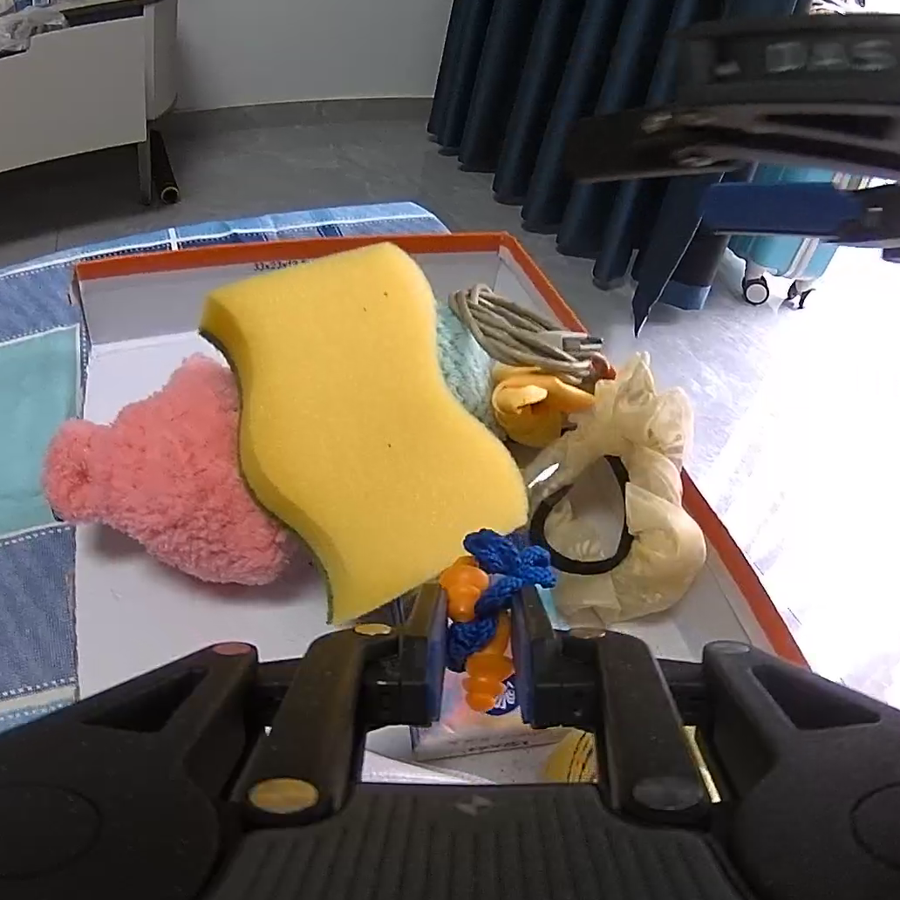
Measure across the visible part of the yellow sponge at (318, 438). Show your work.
True size ≈ 6.5 cm
Endpoints: (243, 475), (443, 378)
Size in the image = √((443 − 243)² + (475 − 378)²) = 222 px
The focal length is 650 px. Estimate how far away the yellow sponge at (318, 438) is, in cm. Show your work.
Distance = focal length × true size ÷ size in the image = 650 × 6.5 ÷ 222 = 19.0 cm
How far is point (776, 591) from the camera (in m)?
0.784
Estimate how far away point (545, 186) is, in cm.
121.0
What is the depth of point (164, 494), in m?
0.179
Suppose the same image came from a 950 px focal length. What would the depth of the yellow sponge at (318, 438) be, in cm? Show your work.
Distance = focal length × true size ÷ size in the image = 950 × 6.5 ÷ 222 = 27.8 cm
